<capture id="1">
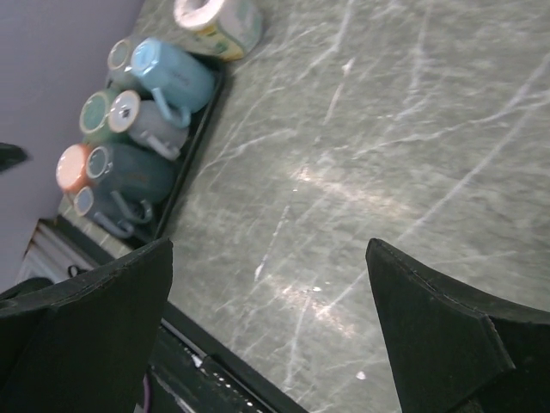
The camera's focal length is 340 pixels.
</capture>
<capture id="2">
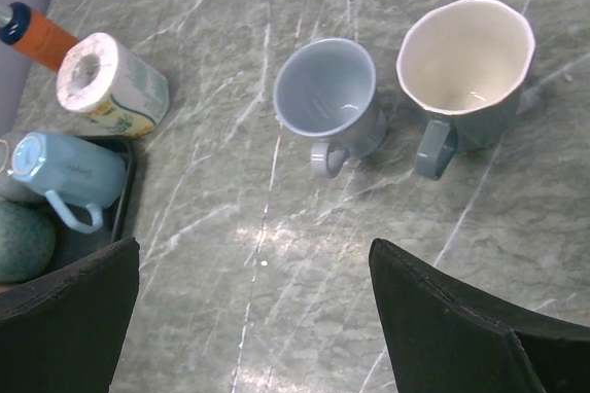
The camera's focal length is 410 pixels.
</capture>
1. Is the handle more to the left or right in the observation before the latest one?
left
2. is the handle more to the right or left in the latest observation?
right
